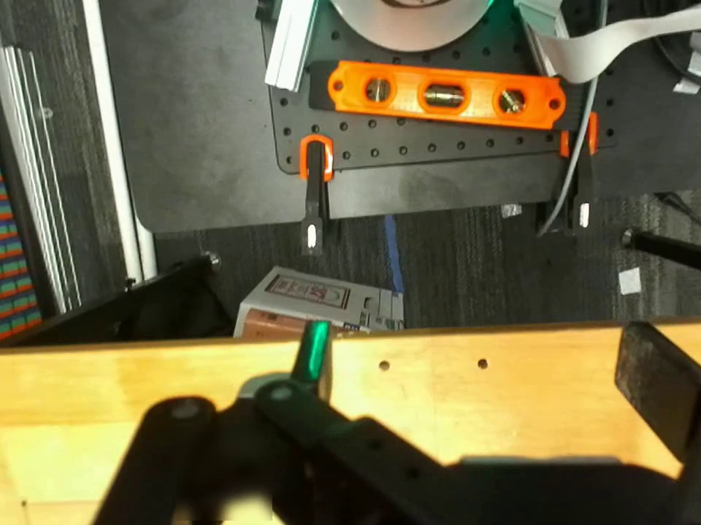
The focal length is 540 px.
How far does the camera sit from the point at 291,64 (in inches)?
17.88

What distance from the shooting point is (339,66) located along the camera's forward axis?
451mm

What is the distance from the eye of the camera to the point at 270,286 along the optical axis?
1220 millimetres

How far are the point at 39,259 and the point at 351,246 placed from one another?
0.754 meters

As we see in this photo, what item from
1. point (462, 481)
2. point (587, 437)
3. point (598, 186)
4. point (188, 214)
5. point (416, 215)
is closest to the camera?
point (462, 481)

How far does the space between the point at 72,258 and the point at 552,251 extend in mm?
1207

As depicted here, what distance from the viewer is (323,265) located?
135.9 cm

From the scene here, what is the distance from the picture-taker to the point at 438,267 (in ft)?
4.340

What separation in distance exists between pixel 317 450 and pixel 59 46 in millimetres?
1499

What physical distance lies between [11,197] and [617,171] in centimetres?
131.1

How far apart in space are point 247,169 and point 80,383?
0.241 metres

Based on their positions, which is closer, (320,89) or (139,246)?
(320,89)

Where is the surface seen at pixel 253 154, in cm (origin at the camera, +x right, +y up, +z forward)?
(-8.9, 10.0, 50.1)

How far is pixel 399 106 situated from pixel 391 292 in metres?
0.926

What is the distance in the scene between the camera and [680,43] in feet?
1.416

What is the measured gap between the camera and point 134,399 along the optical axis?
1.575ft

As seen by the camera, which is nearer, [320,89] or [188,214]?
[320,89]

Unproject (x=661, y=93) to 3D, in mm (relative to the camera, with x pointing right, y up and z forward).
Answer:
(266, 145, 447)

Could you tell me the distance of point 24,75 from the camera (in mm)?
1311

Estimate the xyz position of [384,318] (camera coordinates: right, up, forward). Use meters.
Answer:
(0.076, -0.124, 1.187)

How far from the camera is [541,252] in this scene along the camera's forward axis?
4.212ft

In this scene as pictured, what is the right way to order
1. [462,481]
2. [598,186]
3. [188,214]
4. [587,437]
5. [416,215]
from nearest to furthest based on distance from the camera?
1. [462,481]
2. [587,437]
3. [598,186]
4. [188,214]
5. [416,215]

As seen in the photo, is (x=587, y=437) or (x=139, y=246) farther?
(x=139, y=246)
